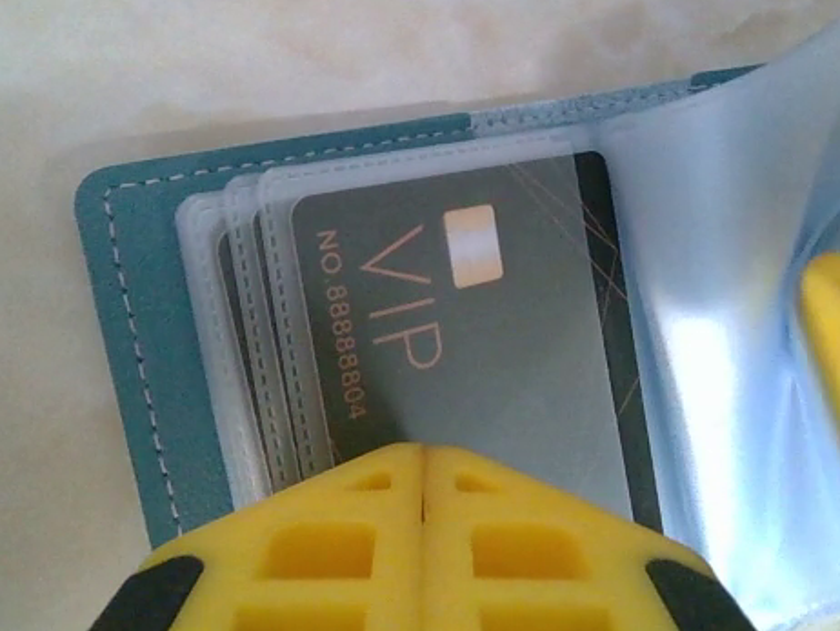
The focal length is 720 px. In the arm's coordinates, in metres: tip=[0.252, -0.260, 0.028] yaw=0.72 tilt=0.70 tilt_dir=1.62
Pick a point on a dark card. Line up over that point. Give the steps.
Dark card: at (484, 328)
Going straight down, the gripper lands at: (374, 456)
Error right in the image ≈ 0.012 m
Error up in the image ≈ 0.020 m
Image right, in the arm's axes = (cos(yaw), sin(yaw)) = (cos(0.72), sin(0.72)) = (0.752, 0.659)
Image up, in the arm's axes = (-sin(yaw), cos(yaw)) = (-0.659, 0.752)
Move = error right · image right + error up · image up = 0.012 · (0.752, 0.659) + 0.020 · (-0.659, 0.752) = (-0.004, 0.023) m
Goal = tip + move = (0.252, -0.260) + (-0.004, 0.023) = (0.248, -0.237) m
Distance to move = √((-0.004)² + 0.023²) = 0.023 m
Lined up before moving (within 0.02 m)? 0.023 ≥ 0.02, so no
